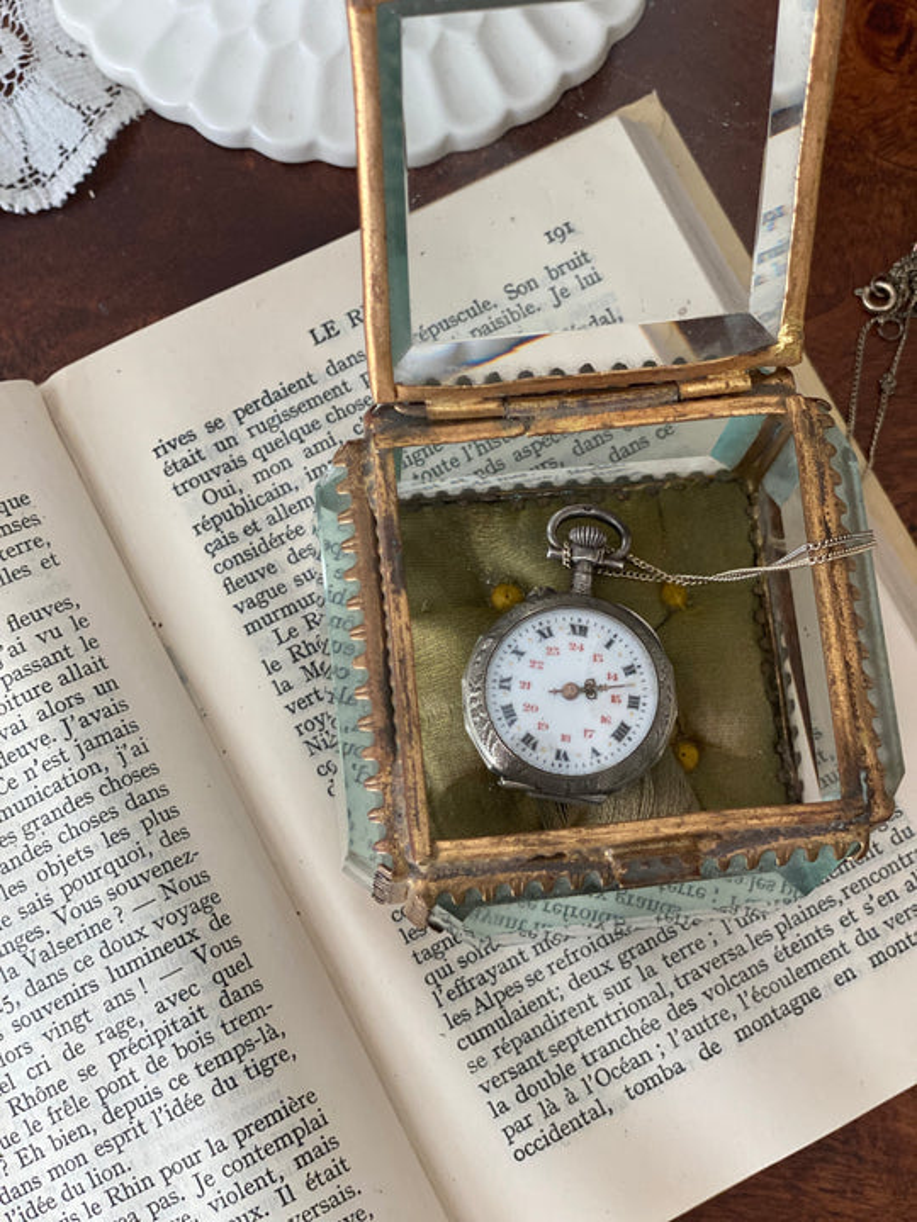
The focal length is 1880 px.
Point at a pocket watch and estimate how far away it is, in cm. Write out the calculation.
Position in the image: (571, 678)
Edge pixels: (557, 800), (591, 508)
Size in pixels = √((591 - 557)² + (800 - 508)²) = 294 px
True size ≈ 4.3 cm
Distance = focal length × true size / size in pixels = 1880 × 4.3 / 294 = 27.5 cm
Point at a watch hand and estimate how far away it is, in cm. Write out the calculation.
Position in the image: (585, 689)
Edge pixels: (549, 691), (634, 684)
Size in pixels = √((634 - 549)² + (691 - 684)²) = 85 px
True size ≈ 1.2 cm
Distance = focal length × true size / size in pixels = 1880 × 1.2 / 85 = 26.5 cm
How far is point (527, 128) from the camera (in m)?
0.32
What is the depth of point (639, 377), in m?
0.27
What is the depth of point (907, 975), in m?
0.31
